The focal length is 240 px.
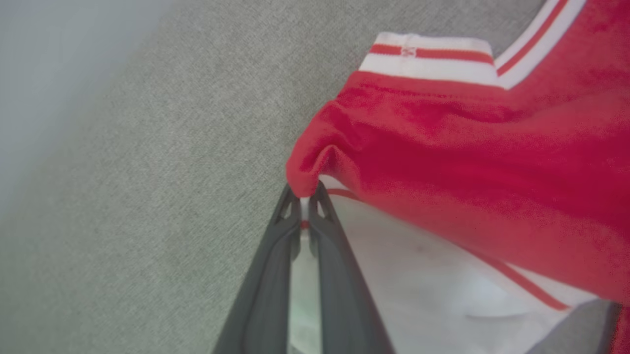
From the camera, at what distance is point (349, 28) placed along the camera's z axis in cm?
13.5

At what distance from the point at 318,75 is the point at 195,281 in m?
0.137

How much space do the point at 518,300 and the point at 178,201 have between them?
0.598ft

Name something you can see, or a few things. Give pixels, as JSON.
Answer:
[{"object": "garment", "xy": [467, 147]}]

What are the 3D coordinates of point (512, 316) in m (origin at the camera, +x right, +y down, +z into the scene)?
(0.090, 0.067, 0.103)

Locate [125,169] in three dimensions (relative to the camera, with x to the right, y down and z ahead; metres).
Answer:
(-0.125, 0.001, 0.157)

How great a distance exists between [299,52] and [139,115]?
116mm

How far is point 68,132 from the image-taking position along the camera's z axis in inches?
6.95

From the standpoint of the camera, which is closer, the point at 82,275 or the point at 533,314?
the point at 533,314

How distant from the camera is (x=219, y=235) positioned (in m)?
0.135

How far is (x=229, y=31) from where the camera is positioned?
15.5cm

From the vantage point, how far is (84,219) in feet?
0.521

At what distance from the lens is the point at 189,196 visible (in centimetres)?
14.3

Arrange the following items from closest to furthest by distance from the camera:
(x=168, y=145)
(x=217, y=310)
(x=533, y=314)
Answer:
(x=533, y=314) → (x=217, y=310) → (x=168, y=145)

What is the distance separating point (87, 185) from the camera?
16.3cm

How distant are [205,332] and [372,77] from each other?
0.166 metres

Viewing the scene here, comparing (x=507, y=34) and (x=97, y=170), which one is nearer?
(x=507, y=34)

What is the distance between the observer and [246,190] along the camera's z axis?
5.33 inches
